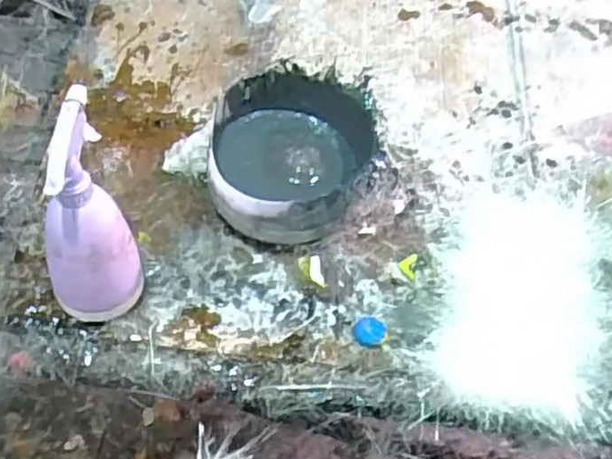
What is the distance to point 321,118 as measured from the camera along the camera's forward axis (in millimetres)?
743

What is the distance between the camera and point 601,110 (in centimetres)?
83.0

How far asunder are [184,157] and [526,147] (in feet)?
1.301

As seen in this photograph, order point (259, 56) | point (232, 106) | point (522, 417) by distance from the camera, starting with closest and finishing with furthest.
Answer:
point (522, 417)
point (232, 106)
point (259, 56)

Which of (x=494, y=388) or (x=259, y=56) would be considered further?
(x=259, y=56)

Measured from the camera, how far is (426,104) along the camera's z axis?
32.88 inches

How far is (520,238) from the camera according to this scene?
0.726 meters

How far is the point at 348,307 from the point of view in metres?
0.687

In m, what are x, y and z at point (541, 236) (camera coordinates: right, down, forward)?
(0.247, 0.007, 0.727)

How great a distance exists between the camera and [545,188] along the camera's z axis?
2.510 ft

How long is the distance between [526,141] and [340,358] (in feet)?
1.156

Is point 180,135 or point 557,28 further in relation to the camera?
point 557,28

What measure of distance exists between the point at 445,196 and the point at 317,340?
229 mm

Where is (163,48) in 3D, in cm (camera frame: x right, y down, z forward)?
(-17.9, -22.6, 84.1)

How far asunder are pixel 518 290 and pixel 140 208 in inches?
15.85

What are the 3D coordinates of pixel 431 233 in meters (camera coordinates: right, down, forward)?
(0.134, 0.004, 0.737)

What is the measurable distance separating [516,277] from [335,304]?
0.187 meters

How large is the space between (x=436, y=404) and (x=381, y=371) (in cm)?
5.9

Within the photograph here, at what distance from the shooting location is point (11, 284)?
0.659m

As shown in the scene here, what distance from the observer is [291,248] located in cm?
71.4

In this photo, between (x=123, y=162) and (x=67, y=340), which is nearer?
(x=67, y=340)

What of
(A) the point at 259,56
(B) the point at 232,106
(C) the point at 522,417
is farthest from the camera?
(A) the point at 259,56

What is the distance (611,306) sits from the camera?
699 millimetres
